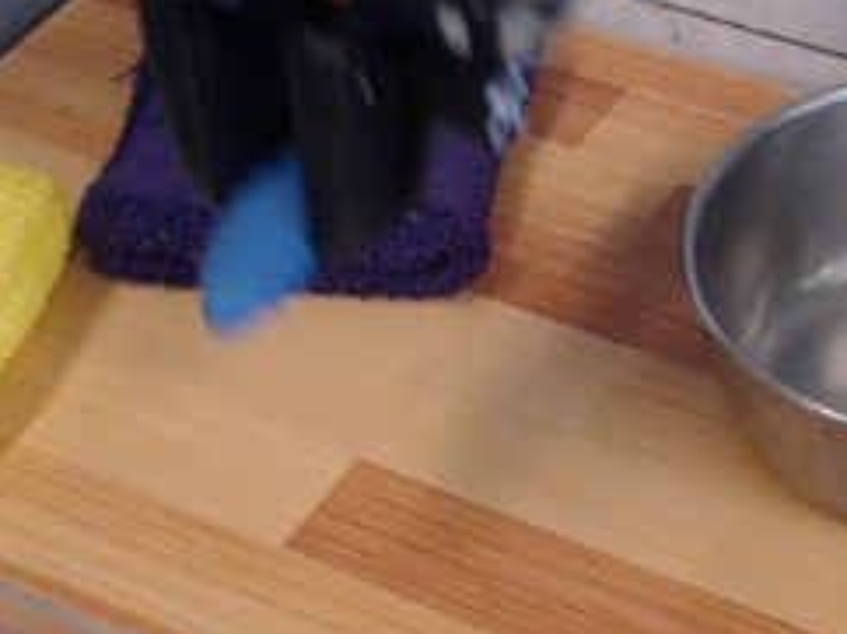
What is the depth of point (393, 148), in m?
0.412
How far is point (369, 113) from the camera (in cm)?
38.4
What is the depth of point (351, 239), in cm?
40.9
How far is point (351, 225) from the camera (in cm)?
40.6
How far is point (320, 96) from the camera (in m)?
0.386
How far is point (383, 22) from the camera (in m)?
0.378
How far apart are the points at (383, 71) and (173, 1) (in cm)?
4.5
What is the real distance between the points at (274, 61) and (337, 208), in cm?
4.2
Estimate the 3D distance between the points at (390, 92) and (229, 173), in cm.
5.7
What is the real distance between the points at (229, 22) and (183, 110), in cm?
2.1
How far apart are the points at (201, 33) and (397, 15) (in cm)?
4.7
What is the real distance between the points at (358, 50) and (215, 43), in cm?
4.6
